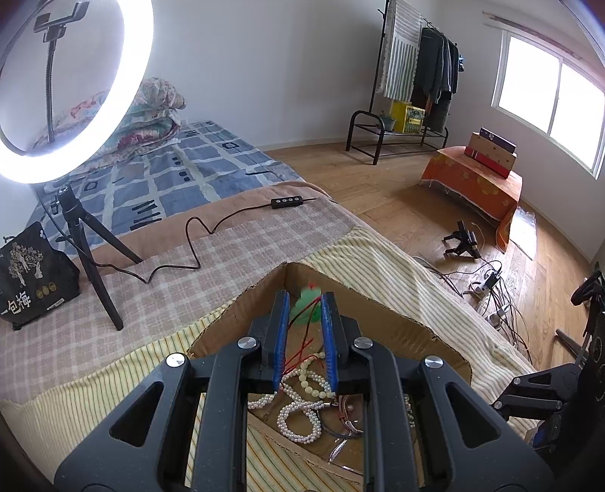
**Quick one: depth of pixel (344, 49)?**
143.1cm

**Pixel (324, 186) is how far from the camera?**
128.9cm

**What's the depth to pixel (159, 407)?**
4.2cm

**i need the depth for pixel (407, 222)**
109.5cm

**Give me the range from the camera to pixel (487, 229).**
116.5cm

